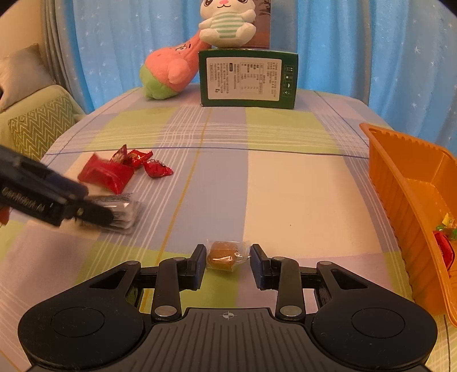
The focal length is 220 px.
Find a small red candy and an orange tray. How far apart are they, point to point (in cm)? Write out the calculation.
Small red candy: pixel (156, 169), depth ~ 25.6 cm
Orange tray: pixel (403, 169), depth ~ 25.4 cm
Offset in the image plane ~ 36.9 cm
Depth offset = 25.6 - 25.4 = 0.2 cm
Total distance = sqrt(offset in the image plane**2 + depth offset**2) = sqrt(36.9**2 + 0.2**2) = 36.9 cm
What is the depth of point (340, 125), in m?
0.39
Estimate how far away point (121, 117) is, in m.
0.43
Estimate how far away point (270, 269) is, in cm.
9.8
